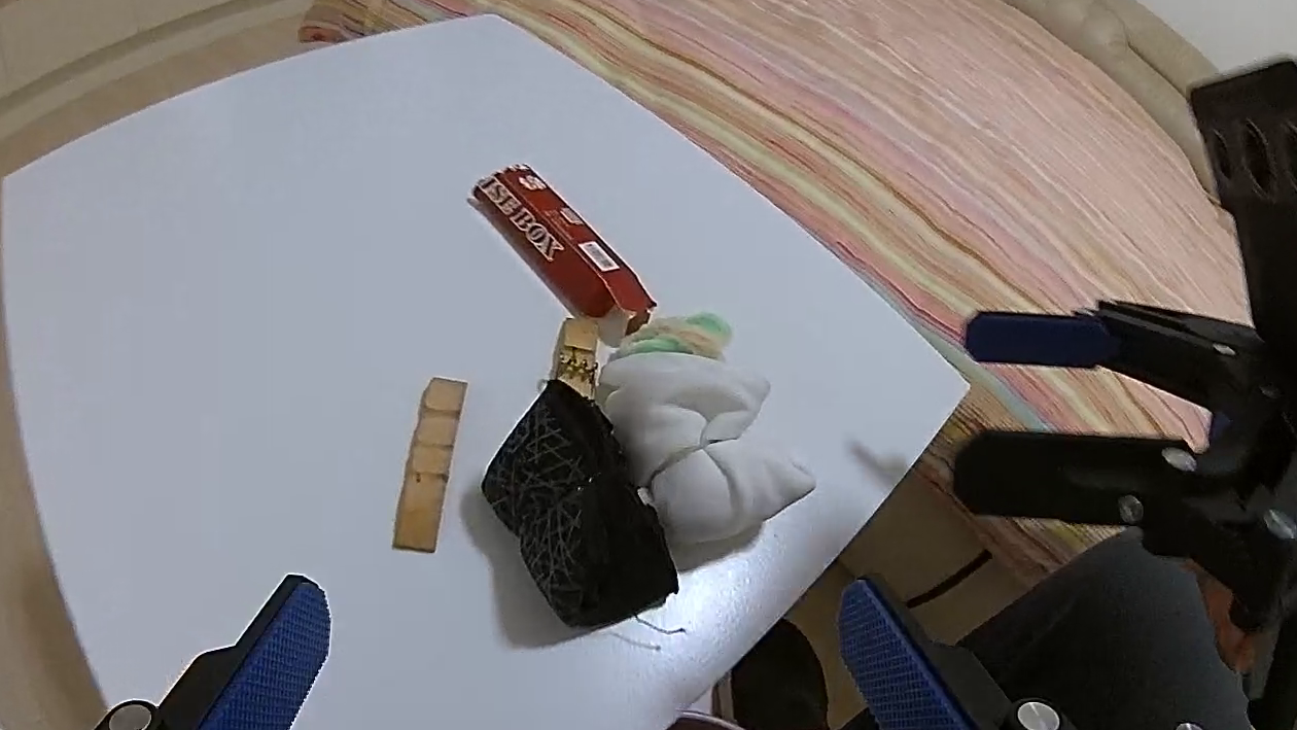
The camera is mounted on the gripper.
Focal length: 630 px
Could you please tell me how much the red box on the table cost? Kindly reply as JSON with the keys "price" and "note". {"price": null, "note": "I'm sorry, but the price of the red box can't be told from the photo."}
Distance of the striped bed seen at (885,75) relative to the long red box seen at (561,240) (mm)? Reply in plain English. A string stretched from the long red box seen at (561,240) to the striped bed seen at (885,75) would measure 719 millimetres.
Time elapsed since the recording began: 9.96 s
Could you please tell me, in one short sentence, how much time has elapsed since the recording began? The time elapsed since the recording began is 9.96 s.
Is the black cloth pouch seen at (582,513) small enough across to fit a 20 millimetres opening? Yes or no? No.
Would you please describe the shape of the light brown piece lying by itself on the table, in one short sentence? It is a long, narrow strip with a roughly rectangular shape.
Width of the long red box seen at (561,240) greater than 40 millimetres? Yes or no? No.
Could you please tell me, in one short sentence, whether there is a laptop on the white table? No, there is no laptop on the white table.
